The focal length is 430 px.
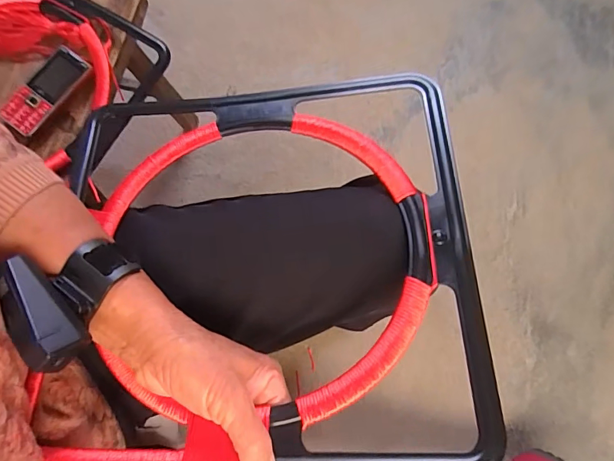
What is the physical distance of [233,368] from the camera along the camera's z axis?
0.265m

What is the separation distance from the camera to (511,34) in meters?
1.030

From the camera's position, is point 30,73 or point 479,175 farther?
point 479,175

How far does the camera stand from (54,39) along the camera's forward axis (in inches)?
23.73

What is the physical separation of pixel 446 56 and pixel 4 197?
995mm

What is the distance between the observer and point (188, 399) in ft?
0.831

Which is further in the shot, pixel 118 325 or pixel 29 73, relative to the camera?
pixel 29 73

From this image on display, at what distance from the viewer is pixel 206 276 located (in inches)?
12.89

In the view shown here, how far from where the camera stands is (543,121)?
98.7 centimetres

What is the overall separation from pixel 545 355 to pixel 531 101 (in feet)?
1.764

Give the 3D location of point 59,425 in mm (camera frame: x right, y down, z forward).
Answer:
(-169, 133, 267)

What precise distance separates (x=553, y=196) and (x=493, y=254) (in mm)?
173

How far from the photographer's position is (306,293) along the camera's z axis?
1.098ft

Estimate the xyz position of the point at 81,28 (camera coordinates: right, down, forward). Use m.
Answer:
(-0.315, -0.276, 0.602)

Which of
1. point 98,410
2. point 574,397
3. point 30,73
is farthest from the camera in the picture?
point 574,397

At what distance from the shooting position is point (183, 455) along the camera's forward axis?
0.870ft

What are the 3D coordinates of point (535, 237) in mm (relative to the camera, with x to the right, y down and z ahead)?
(463, 21, 924)

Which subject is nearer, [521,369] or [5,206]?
[5,206]

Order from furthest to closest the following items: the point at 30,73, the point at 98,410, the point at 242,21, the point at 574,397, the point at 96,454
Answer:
the point at 242,21 > the point at 574,397 > the point at 30,73 > the point at 98,410 > the point at 96,454

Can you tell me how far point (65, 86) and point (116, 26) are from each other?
120 mm

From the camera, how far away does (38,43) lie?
599 millimetres

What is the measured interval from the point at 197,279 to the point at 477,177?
2.642ft

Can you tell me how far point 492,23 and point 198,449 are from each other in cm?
110.2
